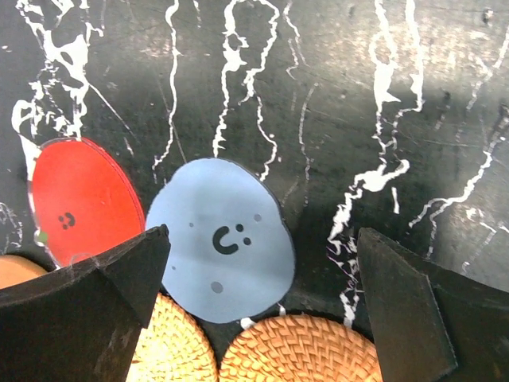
Turning the photo upside down by spinning it 180 degrees, on which side would the red coaster @ column 88, row 214 appear, left or right?
Answer: Right
On a centred gripper, which side is a bumper pad against the red coaster @ column 88, row 214 least needed, left or right?
Answer: Right
